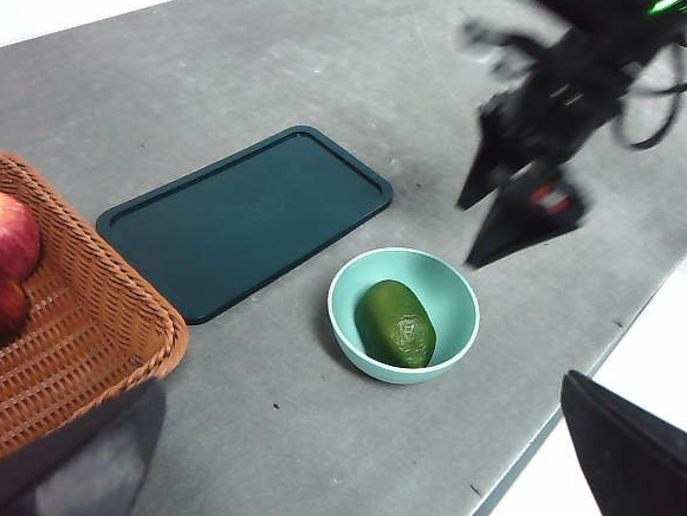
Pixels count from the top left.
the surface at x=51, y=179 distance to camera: 56 centimeters
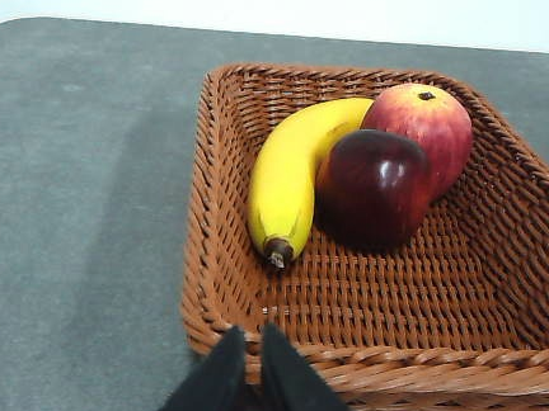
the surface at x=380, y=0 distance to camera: 70 centimeters
